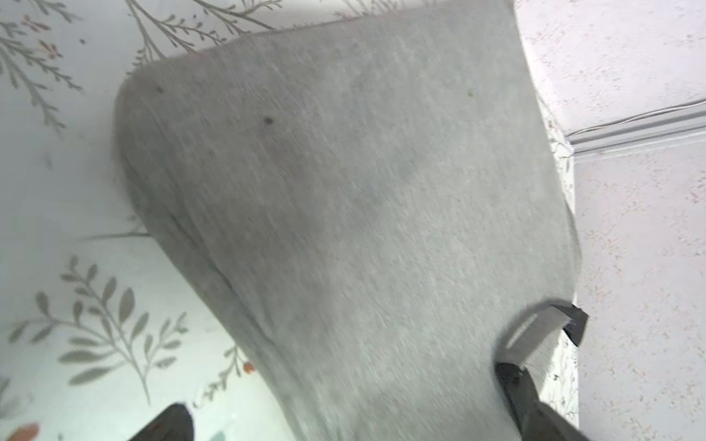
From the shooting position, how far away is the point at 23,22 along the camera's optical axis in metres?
0.115

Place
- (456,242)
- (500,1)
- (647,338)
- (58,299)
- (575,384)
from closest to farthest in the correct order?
(58,299) → (456,242) → (500,1) → (575,384) → (647,338)

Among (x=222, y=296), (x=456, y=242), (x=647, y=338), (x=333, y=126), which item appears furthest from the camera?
(x=647, y=338)

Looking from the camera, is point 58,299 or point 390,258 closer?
point 58,299

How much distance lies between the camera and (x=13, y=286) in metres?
0.107

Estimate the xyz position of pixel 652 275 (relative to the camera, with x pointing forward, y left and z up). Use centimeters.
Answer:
(53.9, -48.9, -8.5)

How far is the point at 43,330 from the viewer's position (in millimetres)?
110

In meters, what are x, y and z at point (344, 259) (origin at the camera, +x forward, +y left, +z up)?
(0.161, 0.004, -0.017)

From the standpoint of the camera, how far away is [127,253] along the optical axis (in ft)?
0.412

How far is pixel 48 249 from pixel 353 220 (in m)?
0.109

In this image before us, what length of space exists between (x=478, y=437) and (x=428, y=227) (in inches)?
5.05

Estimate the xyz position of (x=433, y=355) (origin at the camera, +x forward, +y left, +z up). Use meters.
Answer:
(0.187, -0.044, -0.070)

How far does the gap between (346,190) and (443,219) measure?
0.070m

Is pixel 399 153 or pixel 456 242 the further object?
pixel 456 242

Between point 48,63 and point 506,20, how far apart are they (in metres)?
0.323

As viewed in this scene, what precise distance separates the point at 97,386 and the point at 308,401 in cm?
7.9

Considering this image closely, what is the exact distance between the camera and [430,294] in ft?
0.624

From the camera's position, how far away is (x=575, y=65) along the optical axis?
47.2 cm

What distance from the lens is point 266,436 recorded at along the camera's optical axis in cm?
15.4

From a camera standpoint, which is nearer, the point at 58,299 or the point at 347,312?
the point at 58,299

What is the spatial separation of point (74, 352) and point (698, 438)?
71.1cm

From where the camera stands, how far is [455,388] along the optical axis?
197mm

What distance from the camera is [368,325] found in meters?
0.166
